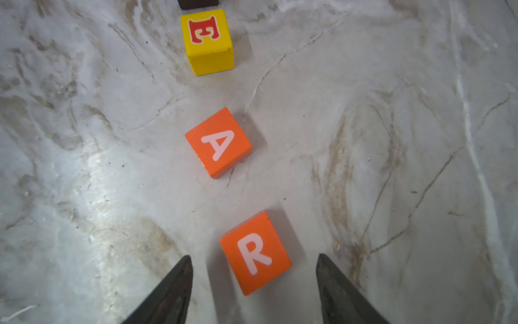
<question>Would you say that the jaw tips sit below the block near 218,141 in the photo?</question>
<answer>Yes.</answer>
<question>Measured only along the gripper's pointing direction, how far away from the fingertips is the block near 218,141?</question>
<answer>36 millimeters.</answer>
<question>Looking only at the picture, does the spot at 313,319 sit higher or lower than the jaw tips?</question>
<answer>Lower.</answer>
